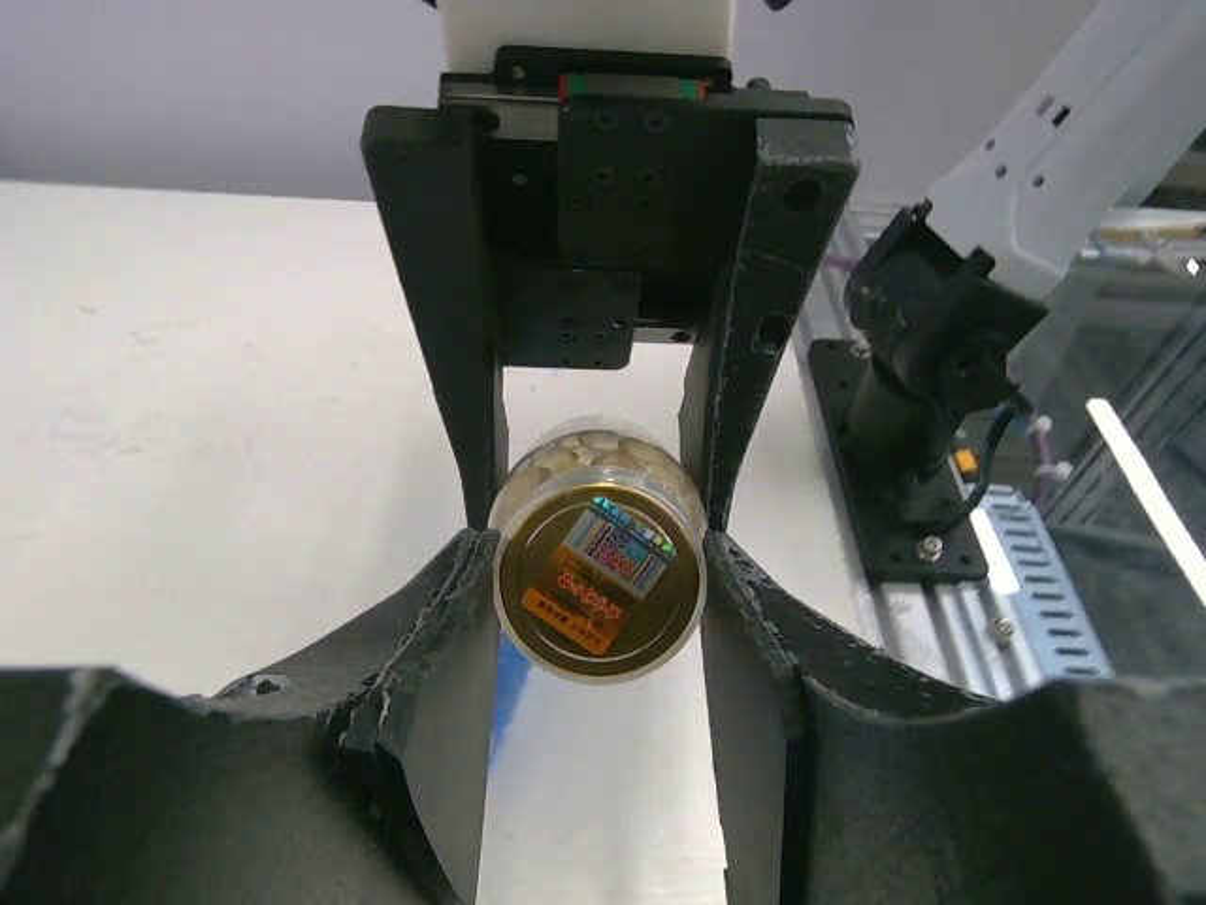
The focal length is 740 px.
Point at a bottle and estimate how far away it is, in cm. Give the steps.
Position in the image: (600, 579)
Endpoints: (498, 549), (701, 549)
Span in the image = 701 - 498 = 203 px
True span ≈ 3.7 cm
Depth = focal length * true span / span in the image = 740 * 3.7 / 203 = 13.5 cm
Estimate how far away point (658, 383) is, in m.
0.493
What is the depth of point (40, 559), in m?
0.376
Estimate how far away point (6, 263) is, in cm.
53.7
